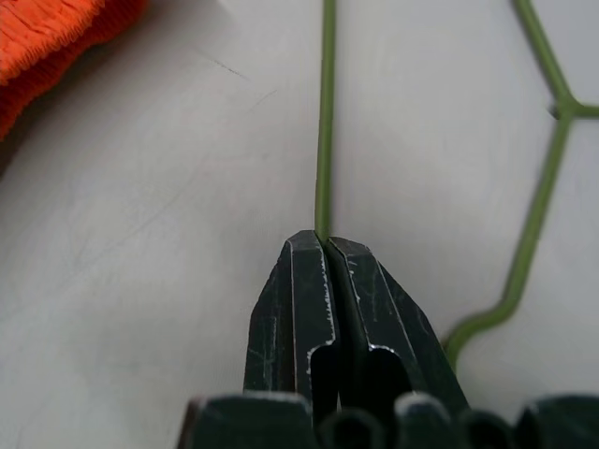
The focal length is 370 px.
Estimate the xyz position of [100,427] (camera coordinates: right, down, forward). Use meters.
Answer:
(-0.050, 0.053, 0.094)

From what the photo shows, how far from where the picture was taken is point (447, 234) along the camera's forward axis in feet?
0.348

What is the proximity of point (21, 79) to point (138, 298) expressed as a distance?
0.242ft

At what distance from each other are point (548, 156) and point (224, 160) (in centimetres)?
10.1

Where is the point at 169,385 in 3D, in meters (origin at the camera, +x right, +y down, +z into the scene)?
(-0.033, 0.043, 0.097)

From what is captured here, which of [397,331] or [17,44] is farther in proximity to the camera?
[17,44]

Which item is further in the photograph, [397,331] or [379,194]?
[379,194]

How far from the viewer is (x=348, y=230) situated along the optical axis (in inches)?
4.22

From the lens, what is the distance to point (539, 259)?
104 mm

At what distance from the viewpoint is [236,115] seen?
11.8cm

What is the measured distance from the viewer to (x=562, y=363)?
0.311 feet

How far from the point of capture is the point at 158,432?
0.310 ft

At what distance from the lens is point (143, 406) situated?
0.096 m

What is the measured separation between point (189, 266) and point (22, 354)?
49 millimetres

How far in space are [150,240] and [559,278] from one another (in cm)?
11.6

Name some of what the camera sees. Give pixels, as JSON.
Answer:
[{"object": "wire hanger", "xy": [325, 122]}]

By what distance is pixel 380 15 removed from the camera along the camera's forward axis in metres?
0.123
